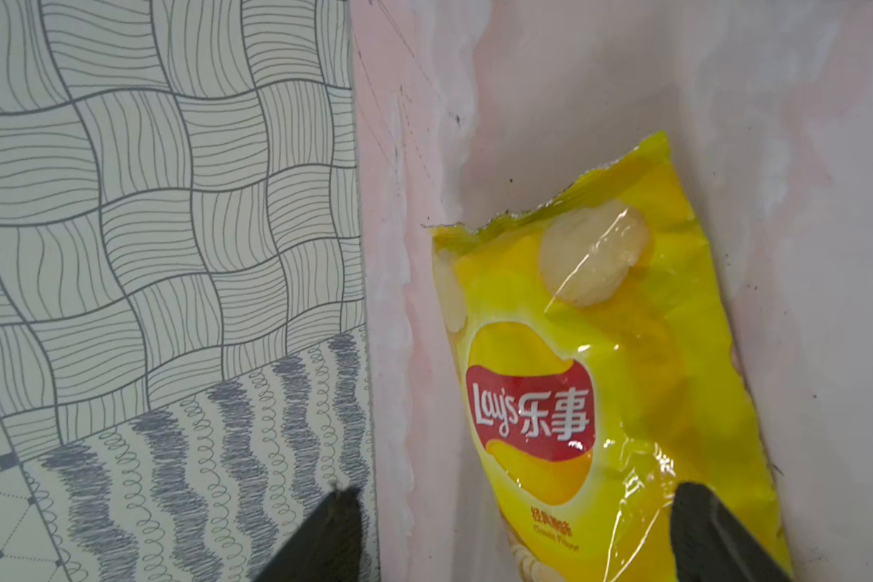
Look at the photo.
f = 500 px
In this image, the yellow glossy chip bag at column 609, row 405 sits on the gripper's right.
Counting only the direction the gripper points, the yellow glossy chip bag is ahead of the jaw tips by 77 mm.
